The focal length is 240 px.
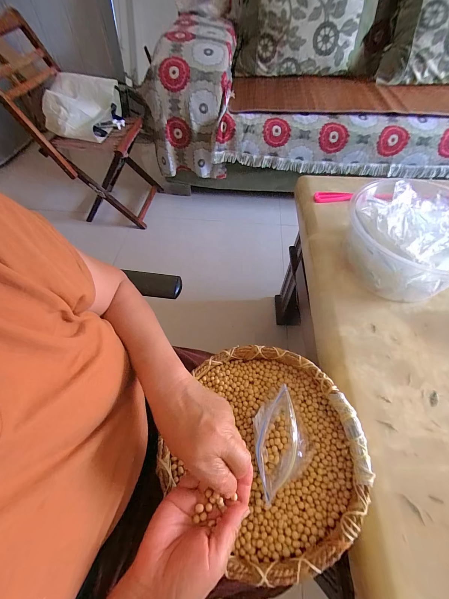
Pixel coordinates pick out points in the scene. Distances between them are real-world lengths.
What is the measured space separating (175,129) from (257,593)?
1409 millimetres

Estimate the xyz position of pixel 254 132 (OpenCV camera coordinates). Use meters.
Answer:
(0.125, -0.705, 1.057)

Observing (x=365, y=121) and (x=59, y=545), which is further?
(x=365, y=121)

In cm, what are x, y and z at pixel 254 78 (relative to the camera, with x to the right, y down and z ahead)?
(14.8, -111.6, 126.8)

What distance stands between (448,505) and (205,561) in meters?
0.280

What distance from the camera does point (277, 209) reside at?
1353 mm

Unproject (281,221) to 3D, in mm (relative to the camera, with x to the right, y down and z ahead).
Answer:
(315, -425, 1363)

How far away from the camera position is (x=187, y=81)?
0.966 m

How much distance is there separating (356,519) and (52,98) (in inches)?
52.86

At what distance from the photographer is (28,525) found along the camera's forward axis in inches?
7.02

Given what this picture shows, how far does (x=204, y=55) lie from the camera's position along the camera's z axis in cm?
96.6

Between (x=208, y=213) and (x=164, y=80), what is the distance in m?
0.570

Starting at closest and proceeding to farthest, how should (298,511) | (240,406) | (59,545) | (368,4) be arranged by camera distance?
1. (59,545)
2. (298,511)
3. (240,406)
4. (368,4)

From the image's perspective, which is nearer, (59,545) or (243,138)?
(59,545)

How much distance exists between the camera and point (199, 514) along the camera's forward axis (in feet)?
0.789

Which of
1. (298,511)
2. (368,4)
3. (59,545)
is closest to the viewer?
(59,545)

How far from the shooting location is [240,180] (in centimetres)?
126.1

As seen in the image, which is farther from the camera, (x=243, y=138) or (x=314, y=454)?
(x=243, y=138)

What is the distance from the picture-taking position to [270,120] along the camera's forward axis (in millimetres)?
1039

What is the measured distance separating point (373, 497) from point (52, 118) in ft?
4.507

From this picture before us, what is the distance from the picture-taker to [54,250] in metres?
0.239

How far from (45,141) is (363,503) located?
1318mm

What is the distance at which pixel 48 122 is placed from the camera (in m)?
0.950
